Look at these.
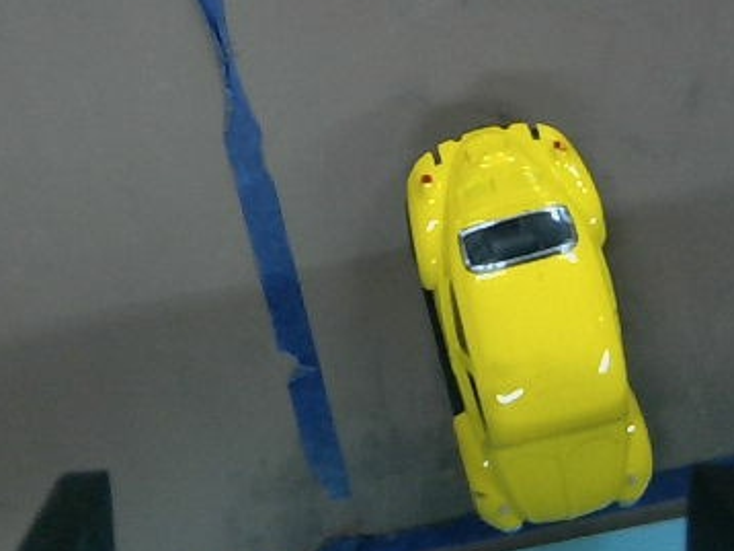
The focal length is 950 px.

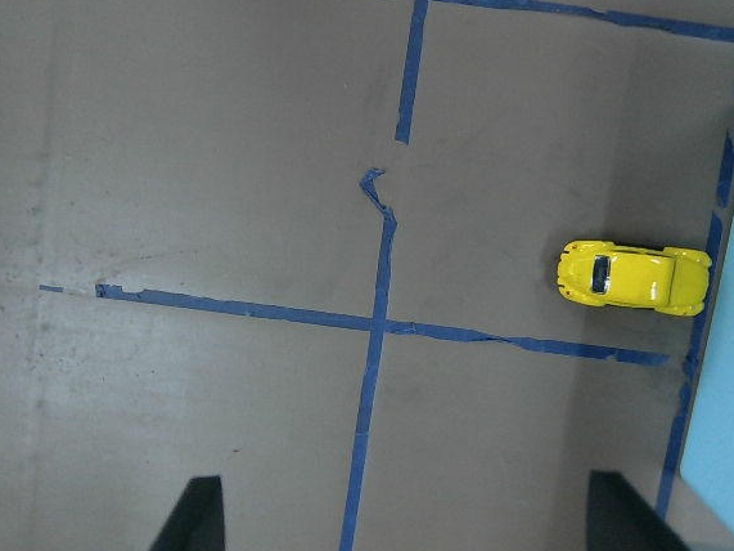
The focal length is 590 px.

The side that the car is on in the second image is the right.
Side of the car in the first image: right.
